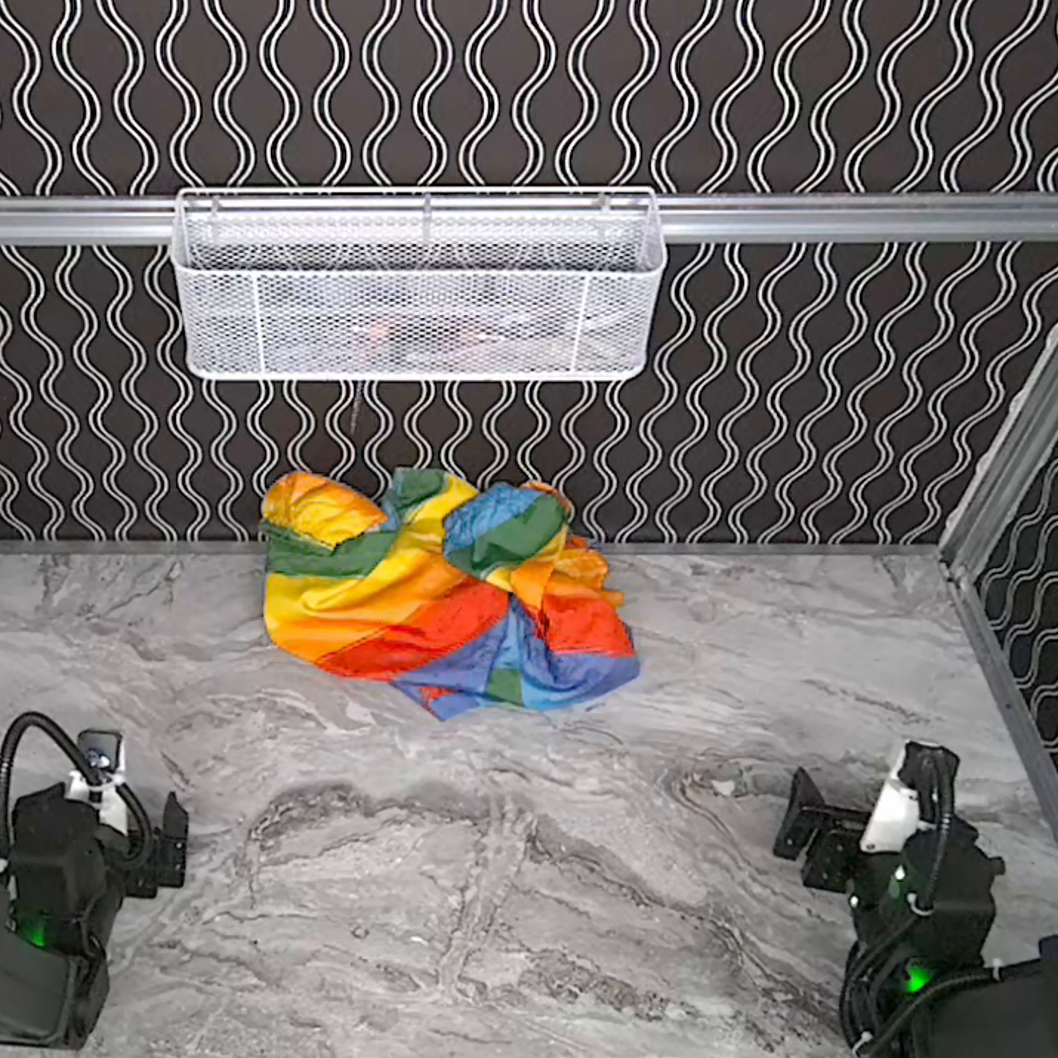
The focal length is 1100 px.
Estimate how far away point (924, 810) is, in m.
0.903
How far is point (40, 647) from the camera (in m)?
1.139
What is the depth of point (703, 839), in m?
1.000
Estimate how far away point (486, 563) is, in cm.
112.5
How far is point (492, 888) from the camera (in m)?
0.970
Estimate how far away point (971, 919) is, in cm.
69.3
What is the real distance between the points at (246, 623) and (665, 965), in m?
0.533
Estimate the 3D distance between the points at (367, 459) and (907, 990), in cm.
72.1
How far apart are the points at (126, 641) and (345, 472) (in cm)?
29.6
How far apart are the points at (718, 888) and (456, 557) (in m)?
0.413
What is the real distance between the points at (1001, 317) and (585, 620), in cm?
48.5
